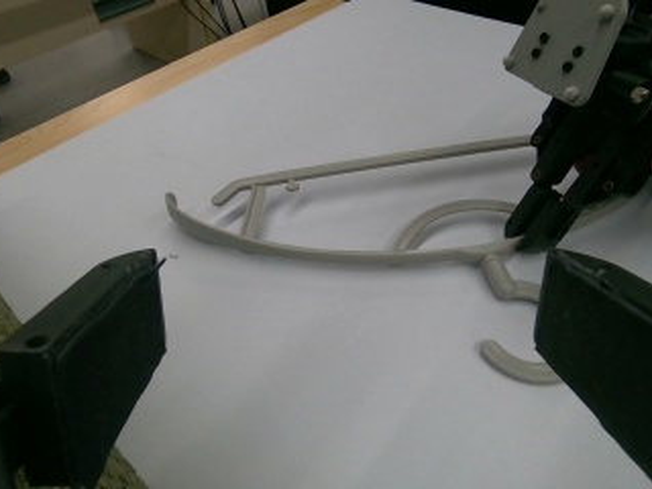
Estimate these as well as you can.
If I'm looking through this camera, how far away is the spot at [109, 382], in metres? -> 0.073
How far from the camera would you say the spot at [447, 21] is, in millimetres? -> 570
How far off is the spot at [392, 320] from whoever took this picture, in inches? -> 10.6
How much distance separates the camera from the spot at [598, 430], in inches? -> 8.8
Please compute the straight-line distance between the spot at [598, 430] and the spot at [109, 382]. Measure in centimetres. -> 23.7
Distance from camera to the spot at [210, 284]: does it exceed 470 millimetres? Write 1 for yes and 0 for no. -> 0
